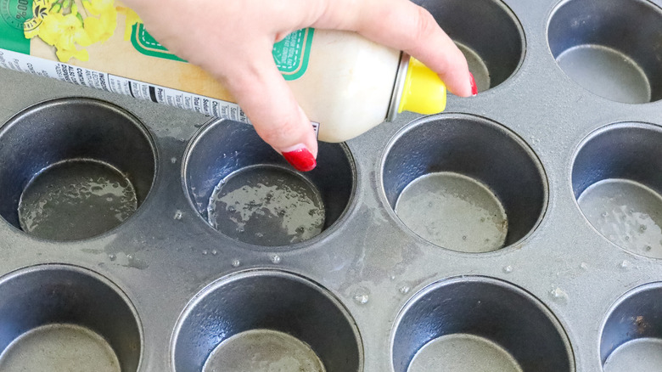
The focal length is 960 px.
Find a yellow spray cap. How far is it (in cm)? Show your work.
Position in the image: (422, 90)
Endpoints: (412, 57), (429, 114)
Apparent size = sqrt((429 - 412)^2 + (114 - 57)^2) = 59 px
Real size: about 2.2 cm
Distance = focal length * real size / apparent size = 960 * 2.2 / 59 = 35.8 cm
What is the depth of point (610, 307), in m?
0.394
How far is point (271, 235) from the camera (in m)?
0.433
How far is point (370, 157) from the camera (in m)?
0.426
